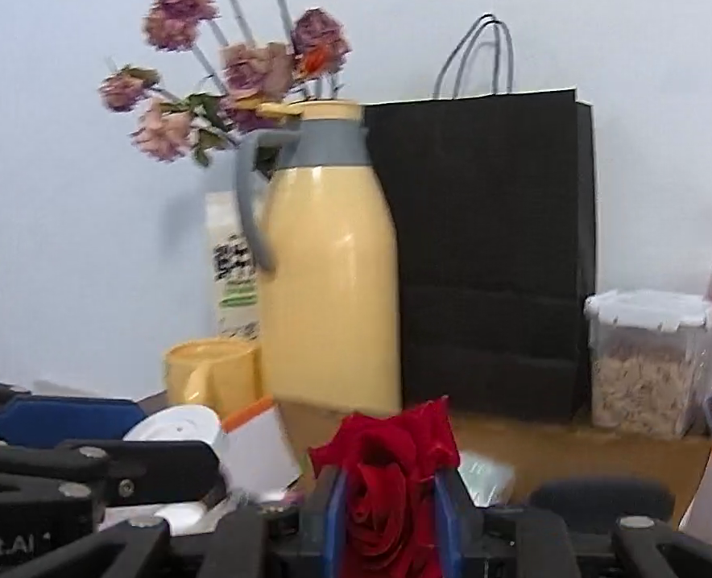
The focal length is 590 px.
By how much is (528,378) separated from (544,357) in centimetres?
2.8

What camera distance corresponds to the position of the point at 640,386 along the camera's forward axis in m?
0.498

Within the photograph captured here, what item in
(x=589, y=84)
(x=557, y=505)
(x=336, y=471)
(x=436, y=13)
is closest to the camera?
(x=336, y=471)

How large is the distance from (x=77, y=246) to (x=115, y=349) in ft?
0.758

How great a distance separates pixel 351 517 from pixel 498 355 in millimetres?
482

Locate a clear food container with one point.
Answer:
(643, 363)

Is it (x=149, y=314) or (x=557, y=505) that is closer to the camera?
(x=557, y=505)

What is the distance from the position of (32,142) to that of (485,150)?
3.548 ft

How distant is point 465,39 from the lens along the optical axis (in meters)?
0.630

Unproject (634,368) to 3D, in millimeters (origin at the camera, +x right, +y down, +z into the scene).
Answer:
(253, 69, 501)

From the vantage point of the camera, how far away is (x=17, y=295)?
1307 mm

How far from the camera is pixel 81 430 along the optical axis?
0.186m

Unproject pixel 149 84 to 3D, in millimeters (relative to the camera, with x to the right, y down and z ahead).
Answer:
(-275, -275, 733)

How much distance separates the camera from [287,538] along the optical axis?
99 millimetres

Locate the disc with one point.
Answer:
(176,425)

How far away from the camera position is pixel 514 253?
1.880ft

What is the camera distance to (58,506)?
99 mm

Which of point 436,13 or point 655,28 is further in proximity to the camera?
point 436,13

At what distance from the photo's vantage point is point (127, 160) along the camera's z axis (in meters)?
1.021
